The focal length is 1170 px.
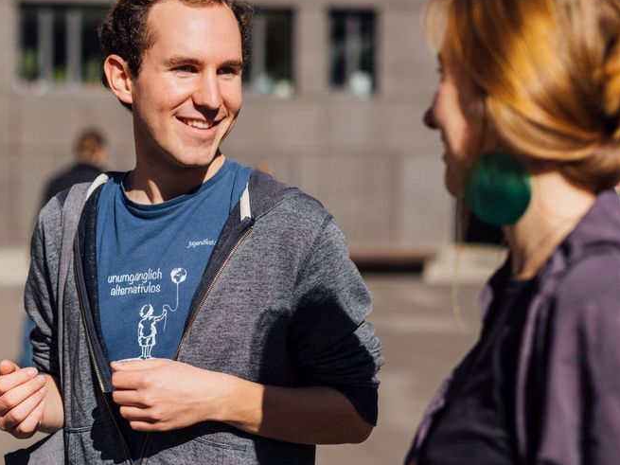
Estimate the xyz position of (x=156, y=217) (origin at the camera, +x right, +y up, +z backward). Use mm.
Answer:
(-305, 30, -2327)

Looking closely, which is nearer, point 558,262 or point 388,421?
point 558,262

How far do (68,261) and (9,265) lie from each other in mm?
23874

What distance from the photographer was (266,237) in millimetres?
2215

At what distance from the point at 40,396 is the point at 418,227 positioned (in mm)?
29622

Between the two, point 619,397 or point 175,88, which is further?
point 175,88

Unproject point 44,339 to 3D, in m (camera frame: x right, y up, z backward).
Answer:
(-0.56, -0.22, -2.44)

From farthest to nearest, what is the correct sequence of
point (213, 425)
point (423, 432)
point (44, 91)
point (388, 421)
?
1. point (44, 91)
2. point (388, 421)
3. point (213, 425)
4. point (423, 432)

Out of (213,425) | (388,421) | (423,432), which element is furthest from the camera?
(388,421)

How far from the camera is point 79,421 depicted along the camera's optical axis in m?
2.28

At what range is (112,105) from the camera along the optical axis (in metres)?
30.0

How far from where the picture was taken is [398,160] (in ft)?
103

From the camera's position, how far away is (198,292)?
2182 mm

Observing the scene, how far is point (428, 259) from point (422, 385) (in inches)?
516

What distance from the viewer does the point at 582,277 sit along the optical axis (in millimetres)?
1408

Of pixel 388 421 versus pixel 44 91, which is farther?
pixel 44 91

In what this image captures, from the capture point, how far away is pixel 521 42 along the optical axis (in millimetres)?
1487

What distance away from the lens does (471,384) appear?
1529 mm

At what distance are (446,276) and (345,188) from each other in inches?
300

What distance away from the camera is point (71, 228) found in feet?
7.75

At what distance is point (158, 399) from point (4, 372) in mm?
366

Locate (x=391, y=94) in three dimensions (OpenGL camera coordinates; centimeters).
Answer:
(217, 369, -3163)

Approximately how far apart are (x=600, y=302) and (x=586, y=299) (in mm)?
17
